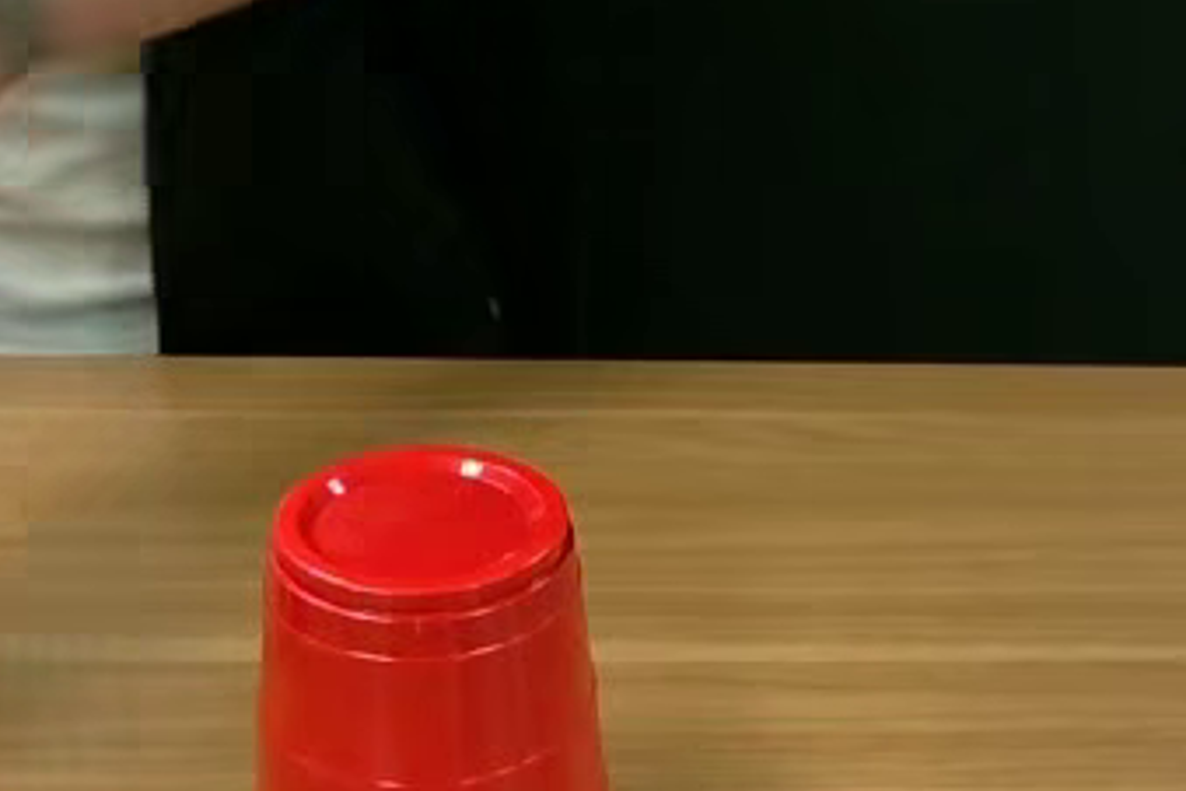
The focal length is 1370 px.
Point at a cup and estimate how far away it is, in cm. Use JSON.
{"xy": [432, 775], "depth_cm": 26.8}
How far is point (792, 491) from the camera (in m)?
0.529
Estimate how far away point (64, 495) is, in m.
0.520
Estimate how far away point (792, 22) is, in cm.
83.9
